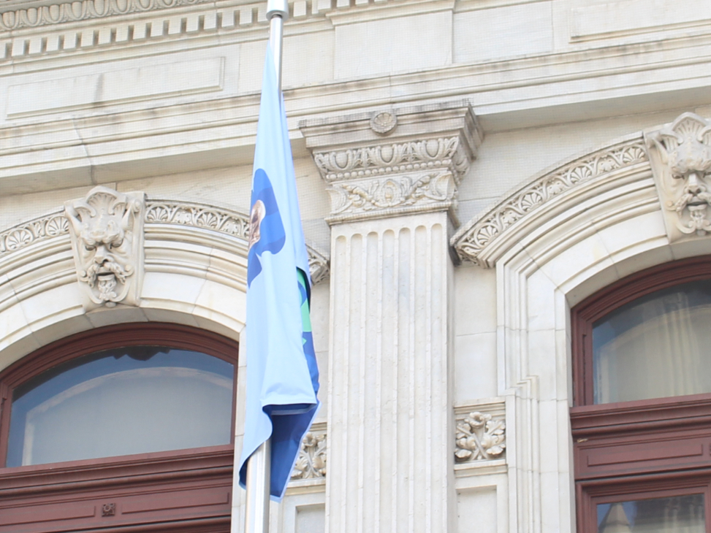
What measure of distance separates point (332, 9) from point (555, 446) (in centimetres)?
522

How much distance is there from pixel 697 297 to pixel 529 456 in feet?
7.20

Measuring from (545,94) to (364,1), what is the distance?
2.23 metres

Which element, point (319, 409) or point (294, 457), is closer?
point (294, 457)

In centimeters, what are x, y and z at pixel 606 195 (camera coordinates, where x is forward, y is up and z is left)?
(2127, 51, -181)

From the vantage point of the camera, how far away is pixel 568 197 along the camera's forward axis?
2130 centimetres

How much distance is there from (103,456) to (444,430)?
3.49 m

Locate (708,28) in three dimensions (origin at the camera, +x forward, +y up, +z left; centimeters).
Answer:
(2197, 177, -262)

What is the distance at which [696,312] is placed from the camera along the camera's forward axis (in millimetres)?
21120

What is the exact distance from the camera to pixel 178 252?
890 inches

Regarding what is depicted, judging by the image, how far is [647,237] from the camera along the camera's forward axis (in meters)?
21.0

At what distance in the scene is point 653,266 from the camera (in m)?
21.3

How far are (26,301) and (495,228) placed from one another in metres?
3.98

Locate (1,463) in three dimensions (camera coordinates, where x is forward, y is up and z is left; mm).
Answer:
(22508, -1501, 2702)

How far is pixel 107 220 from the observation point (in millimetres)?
22865

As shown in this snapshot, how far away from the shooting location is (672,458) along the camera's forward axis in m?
19.9

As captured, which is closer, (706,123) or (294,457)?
(294,457)

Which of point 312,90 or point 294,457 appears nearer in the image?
point 294,457

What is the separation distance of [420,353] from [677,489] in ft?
6.71

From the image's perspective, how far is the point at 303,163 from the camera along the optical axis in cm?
2288

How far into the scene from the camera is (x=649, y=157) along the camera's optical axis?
70.0 feet
